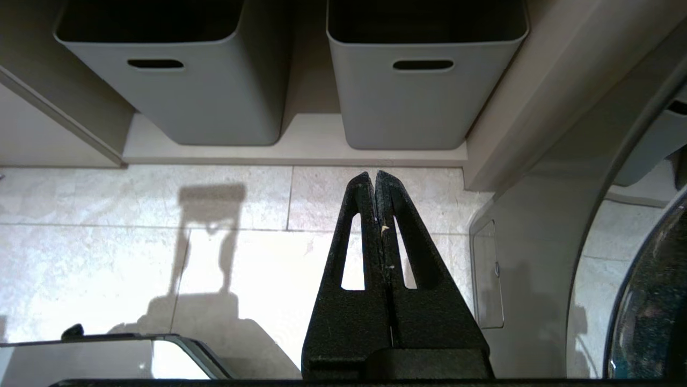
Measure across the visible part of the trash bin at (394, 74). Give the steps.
Actual size ≈ 22.4 cm
Edge pixels: (335, 74), (501, 74)
Size in pixels = 501 - 335 = 166 px
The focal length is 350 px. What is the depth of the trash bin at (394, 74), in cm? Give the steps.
Distance = focal length * actual size / size in pixels = 350 * 22.4 / 166 = 47.2 cm
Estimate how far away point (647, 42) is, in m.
0.302
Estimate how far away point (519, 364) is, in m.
0.427
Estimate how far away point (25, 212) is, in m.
0.722
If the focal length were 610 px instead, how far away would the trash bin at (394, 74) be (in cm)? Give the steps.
Distance = focal length * actual size / size in pixels = 610 * 22.4 / 166 = 82.3 cm
